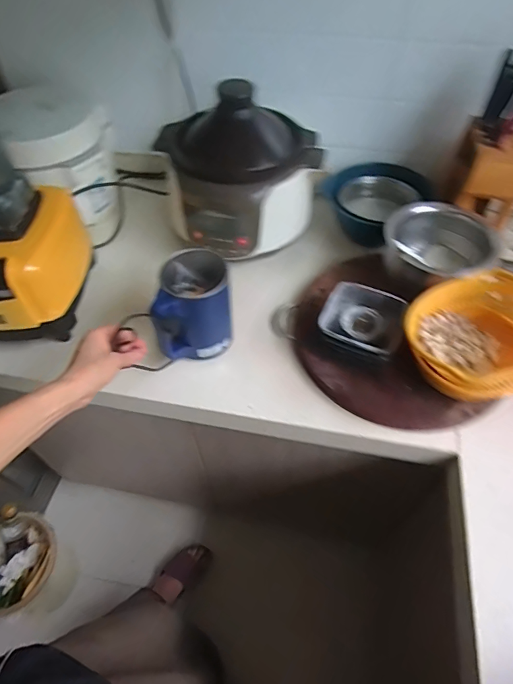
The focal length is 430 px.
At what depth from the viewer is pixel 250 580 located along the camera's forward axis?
4.231 ft

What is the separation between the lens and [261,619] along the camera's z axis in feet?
4.10

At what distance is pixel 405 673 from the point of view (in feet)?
3.39

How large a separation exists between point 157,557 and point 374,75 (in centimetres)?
131.9

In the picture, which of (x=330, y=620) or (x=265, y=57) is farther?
(x=330, y=620)

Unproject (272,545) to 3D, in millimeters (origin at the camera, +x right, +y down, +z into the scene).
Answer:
(49, 618, 1306)

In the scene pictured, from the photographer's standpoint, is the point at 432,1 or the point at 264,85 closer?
the point at 432,1

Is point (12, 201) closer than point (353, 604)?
Yes

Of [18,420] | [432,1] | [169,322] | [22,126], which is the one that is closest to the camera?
[18,420]

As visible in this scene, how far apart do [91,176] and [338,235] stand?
50.7 cm

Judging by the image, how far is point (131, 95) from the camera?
2.812ft

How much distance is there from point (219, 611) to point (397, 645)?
1.649 ft

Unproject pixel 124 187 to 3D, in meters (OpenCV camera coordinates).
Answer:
(-0.282, -0.330, 0.918)

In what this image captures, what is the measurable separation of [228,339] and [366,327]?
8.75 inches

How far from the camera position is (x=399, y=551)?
1.15m

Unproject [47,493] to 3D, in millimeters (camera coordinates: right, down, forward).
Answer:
(-640, 463, 1315)

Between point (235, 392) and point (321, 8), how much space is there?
2.231ft

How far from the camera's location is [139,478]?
1325 millimetres

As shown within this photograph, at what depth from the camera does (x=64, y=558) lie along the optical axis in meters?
1.26

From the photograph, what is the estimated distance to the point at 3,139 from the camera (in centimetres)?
74.0

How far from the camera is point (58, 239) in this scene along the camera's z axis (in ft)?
2.21

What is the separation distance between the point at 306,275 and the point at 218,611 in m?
1.04

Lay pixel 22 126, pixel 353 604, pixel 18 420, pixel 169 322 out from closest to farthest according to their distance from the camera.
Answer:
pixel 18 420
pixel 169 322
pixel 22 126
pixel 353 604
